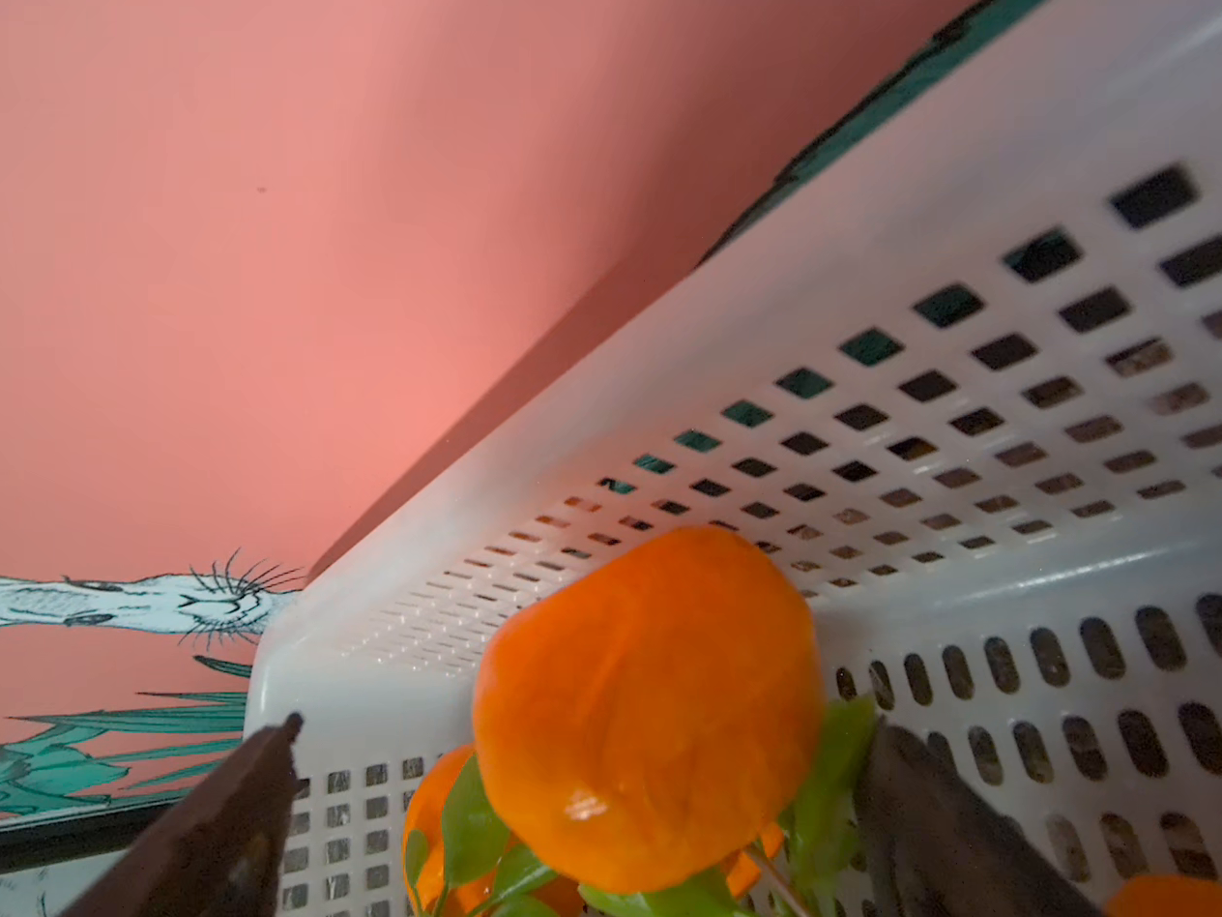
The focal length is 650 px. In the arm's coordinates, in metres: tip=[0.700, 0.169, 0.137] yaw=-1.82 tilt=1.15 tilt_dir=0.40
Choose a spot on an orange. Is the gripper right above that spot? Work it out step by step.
Orange: pixel (649, 705)
Where the gripper would land: (701, 743)
Offset right in the picture ≈ -0.006 m
Offset up in the picture ≈ 0.005 m
Picture right, in the arm's axes = (cos(yaw), sin(yaw)) = (cos(-1.82), sin(-1.82)) = (-0.247, -0.969)
Picture up, in the arm's axes = (-sin(yaw), cos(yaw)) = (0.969, -0.247)
Move = offset right × picture right + offset up × picture up = -0.006 × (-0.247, -0.969) + 0.005 × (0.969, -0.247) = (0.006, 0.005) m
Goal = tip + move = (0.700, 0.169) + (0.006, 0.005) = (0.706, 0.174) m
Length of the move = √(0.006² + 0.005²) = 0.008 m
Lined up (within 0.02 m)? 0.008 < 0.02, so yes
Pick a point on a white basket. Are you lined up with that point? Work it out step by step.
White basket: pixel (1209, 472)
Where the gripper would land: (701, 743)
Offset right in the picture ≈ 0.063 m
Offset up in the picture ≈ 0.039 m
Picture right, in the arm's axes = (cos(yaw), sin(yaw)) = (cos(-1.82), sin(-1.82)) = (-0.247, -0.969)
Picture up, in the arm's axes = (-sin(yaw), cos(yaw)) = (0.969, -0.247)
Move = offset right × picture right + offset up × picture up = 0.063 × (-0.247, -0.969) + 0.039 × (0.969, -0.247) = (0.022, -0.071) m
Goal = tip + move = (0.700, 0.169) + (0.022, -0.071) = (0.722, 0.098) m
Length of the move = √(0.022² + (-0.071)²) = 0.074 m
Lined up (within 0.02 m)? 0.074 ≥ 0.02, so no
